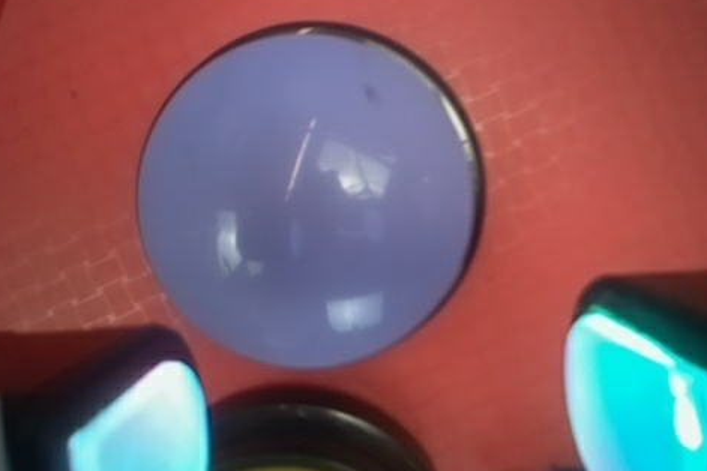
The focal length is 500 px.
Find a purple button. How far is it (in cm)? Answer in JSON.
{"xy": [308, 195], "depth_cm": 9.8}
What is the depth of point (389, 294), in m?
0.102
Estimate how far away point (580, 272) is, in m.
0.139
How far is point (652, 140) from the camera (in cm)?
13.9
